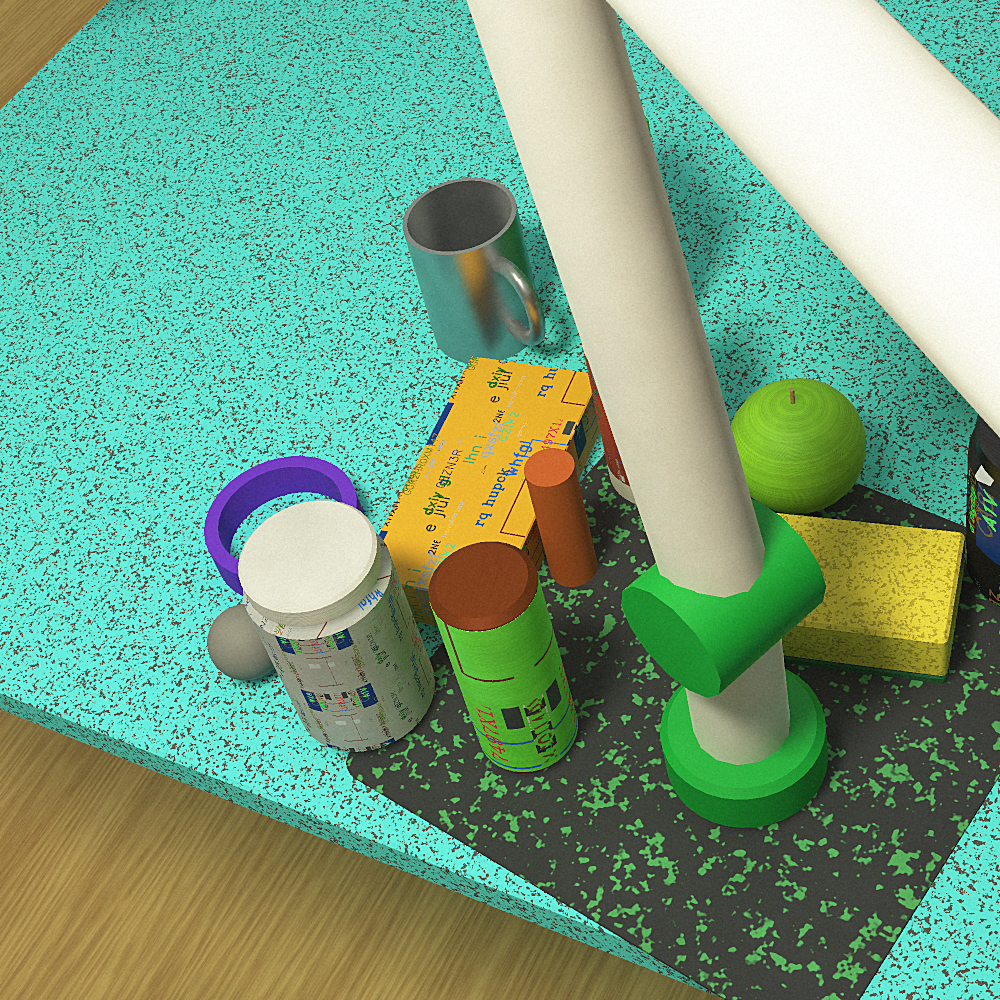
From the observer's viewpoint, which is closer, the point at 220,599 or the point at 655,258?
the point at 655,258

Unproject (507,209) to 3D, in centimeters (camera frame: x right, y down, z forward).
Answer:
(0.5, -18.2, 108.0)

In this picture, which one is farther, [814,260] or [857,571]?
[814,260]

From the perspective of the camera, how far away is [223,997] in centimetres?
173.8

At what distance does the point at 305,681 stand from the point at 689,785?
0.655 ft

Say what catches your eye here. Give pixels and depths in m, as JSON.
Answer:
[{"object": "sponge", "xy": [880, 599], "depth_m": 0.883}, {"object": "ball", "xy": [237, 646], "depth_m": 0.945}]

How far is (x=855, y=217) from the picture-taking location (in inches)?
15.35

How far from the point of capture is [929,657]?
87.3 cm

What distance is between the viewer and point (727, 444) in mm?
704

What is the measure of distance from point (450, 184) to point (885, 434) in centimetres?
31.1

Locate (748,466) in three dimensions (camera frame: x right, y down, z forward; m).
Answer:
(0.136, -0.018, 0.944)

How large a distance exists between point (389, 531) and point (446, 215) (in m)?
0.23

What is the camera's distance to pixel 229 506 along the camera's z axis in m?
1.04

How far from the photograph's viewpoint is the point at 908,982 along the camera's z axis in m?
0.79

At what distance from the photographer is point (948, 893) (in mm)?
816

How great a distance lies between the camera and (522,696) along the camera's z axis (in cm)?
84.5

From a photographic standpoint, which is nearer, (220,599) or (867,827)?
(867,827)

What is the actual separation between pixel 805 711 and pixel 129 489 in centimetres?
46.8
